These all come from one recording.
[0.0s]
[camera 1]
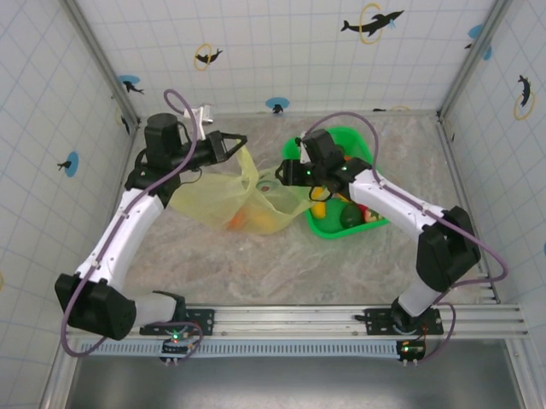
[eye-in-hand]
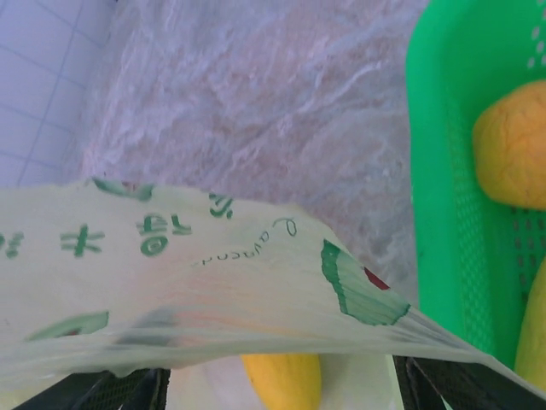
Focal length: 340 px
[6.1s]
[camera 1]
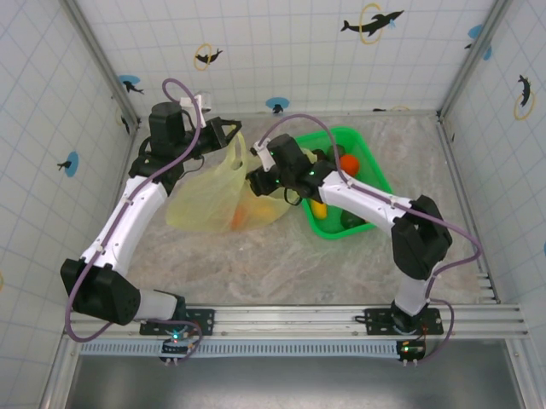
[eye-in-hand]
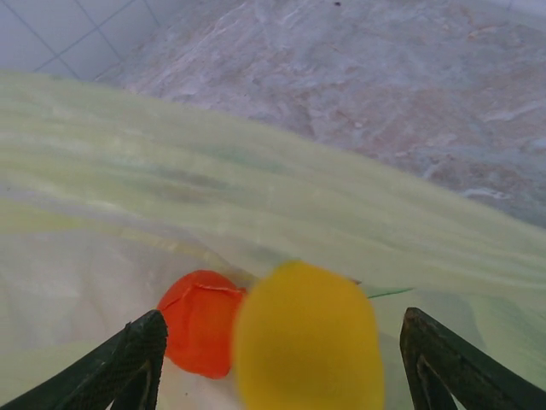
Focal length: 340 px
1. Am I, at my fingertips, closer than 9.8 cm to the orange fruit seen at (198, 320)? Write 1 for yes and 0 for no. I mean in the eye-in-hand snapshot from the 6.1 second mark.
0
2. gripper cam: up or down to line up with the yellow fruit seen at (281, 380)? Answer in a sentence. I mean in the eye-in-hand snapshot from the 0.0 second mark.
In the camera picture, the jaws need to travel toward the yellow fruit seen at (281, 380) by going down.
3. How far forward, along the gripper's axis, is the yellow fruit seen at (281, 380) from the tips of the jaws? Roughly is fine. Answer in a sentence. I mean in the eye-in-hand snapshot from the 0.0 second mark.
The fingertips would come level with the yellow fruit seen at (281, 380) after a forward move of 8 cm.
